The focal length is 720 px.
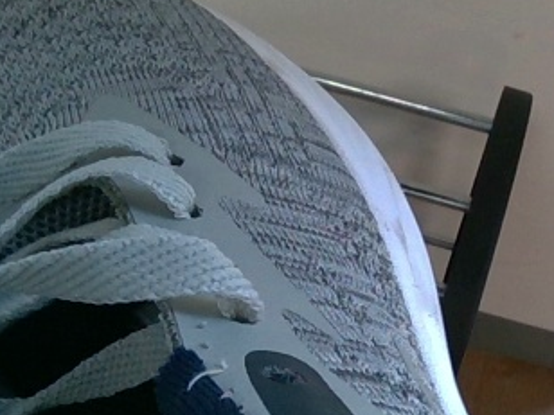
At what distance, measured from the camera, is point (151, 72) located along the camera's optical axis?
14.6 centimetres

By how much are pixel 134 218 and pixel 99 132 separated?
0.03 m

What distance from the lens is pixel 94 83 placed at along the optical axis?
14.5 centimetres

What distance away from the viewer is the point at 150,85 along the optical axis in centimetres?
14.3

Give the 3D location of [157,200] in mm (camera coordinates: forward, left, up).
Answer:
(103, 16, 1)

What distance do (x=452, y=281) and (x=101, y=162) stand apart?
0.24 meters

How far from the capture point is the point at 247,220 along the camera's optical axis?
10.9cm

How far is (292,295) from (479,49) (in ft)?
1.20

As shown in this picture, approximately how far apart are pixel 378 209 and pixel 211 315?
2.25 inches

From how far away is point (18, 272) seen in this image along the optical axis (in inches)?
3.65

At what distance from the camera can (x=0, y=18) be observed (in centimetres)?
16.7

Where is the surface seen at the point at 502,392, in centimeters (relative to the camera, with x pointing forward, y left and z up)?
(81.5, -27.0, -22.1)

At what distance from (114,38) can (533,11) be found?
30.1cm

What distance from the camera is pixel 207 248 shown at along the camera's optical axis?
3.42 inches

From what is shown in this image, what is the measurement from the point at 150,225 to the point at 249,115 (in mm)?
48

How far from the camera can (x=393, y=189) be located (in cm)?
14.9

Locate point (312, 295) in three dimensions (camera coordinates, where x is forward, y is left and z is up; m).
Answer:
(0.097, -0.005, -0.012)

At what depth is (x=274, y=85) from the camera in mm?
148
